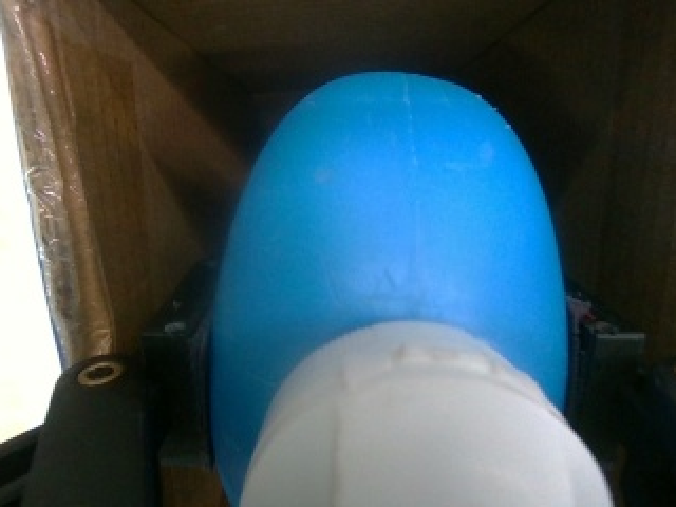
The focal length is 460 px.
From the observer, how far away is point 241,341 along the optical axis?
74 mm

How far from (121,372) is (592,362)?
0.075 meters

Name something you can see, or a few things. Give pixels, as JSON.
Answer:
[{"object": "box", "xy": [96, 191]}]

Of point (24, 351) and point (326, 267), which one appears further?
point (24, 351)

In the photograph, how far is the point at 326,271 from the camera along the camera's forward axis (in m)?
0.070

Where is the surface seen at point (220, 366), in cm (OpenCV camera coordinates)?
(-2.0, 1.9, 7.7)

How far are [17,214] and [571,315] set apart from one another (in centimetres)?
27.2

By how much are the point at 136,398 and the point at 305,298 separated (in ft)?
0.091

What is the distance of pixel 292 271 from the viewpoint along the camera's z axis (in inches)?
2.82

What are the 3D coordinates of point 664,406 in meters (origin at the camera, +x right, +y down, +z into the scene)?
(0.046, 0.022, 0.065)

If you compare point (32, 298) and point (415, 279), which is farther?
point (32, 298)

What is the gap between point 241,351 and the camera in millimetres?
74

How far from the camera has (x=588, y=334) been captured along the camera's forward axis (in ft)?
0.256

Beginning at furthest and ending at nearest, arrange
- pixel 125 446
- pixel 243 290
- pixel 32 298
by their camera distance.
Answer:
pixel 32 298 → pixel 243 290 → pixel 125 446

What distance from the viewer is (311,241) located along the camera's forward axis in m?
0.071

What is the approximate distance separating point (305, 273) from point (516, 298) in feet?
0.113

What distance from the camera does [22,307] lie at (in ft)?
0.831

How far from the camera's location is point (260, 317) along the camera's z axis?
73 millimetres
